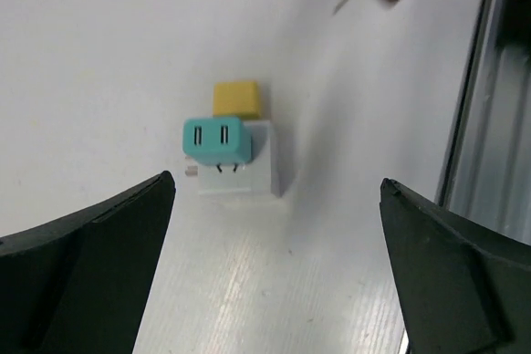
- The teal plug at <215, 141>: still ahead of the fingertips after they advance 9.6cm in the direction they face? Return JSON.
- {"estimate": false}
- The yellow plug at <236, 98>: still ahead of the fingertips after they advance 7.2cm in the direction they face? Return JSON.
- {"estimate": true}
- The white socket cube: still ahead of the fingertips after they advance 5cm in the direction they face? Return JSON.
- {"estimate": true}
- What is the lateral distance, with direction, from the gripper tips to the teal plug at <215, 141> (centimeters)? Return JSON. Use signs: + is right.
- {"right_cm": -4.4}
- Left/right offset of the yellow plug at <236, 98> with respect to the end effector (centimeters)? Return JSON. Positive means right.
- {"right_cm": -4.4}
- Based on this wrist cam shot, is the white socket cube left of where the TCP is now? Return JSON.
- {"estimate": true}
